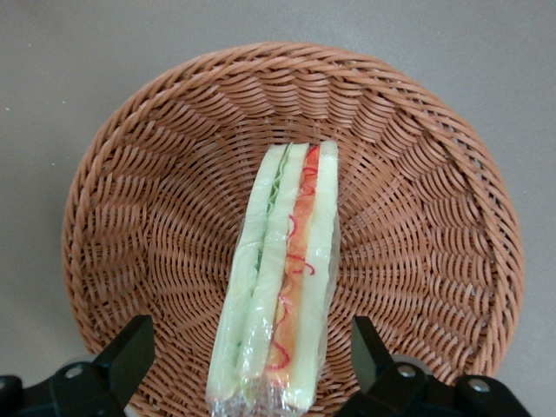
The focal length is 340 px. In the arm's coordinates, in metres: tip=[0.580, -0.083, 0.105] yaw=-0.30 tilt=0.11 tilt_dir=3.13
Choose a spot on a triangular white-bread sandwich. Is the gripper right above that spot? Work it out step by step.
Triangular white-bread sandwich: at (278, 278)
Spot straight below the gripper: (255, 320)
Offset right in the picture ≈ 0.011 m
Offset up in the picture ≈ 0.019 m
Picture right, in the arm's axes = (cos(yaw), sin(yaw)) = (cos(-0.30), sin(-0.30)) = (0.955, -0.296)
Picture up, in the arm's axes = (-sin(yaw), cos(yaw)) = (0.296, 0.955)
Move = offset right × picture right + offset up × picture up = 0.011 × (0.955, -0.296) + 0.019 × (0.296, 0.955) = (0.016, 0.015) m
New position = tip + move = (0.580, -0.083) + (0.016, 0.015) = (0.596, -0.068) m
Length of the move = √(0.016² + 0.015²) = 0.022 m
Lined up (within 0.02 m)? 0.022 ≥ 0.02, so no
